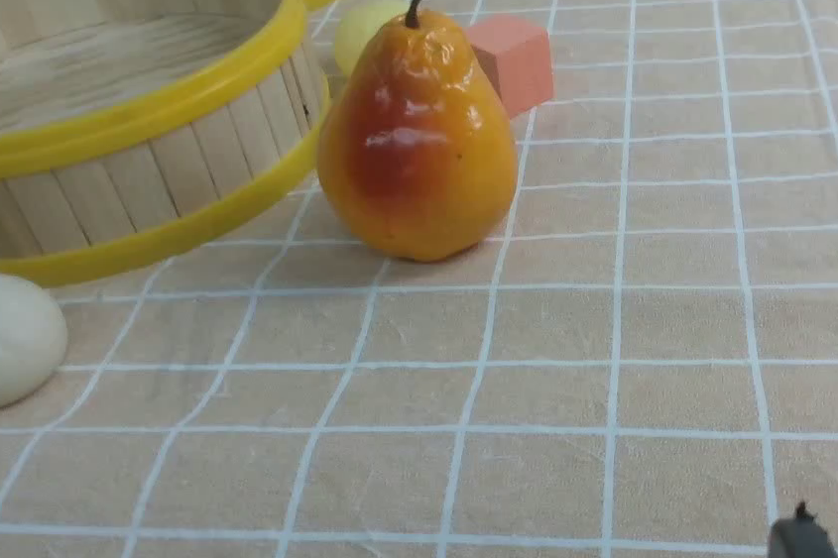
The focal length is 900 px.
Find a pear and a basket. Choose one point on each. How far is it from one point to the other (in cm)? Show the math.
Pear: pixel (418, 147), depth ≈ 32.6 cm
Basket: pixel (109, 115), depth ≈ 34.8 cm
Difference across the image ≈ 12.3 cm
Depth difference = 34.8 - 32.6 = 2.2 cm
Distance = sqrt(difference across the image^2 + depth difference^2) = sqrt(12.3^2 + 2.2^2) = 12.5 cm
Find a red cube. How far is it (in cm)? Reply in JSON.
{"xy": [510, 41], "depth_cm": 44.3}
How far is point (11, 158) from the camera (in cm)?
34.0
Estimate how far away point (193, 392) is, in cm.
32.5
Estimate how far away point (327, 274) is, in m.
0.372
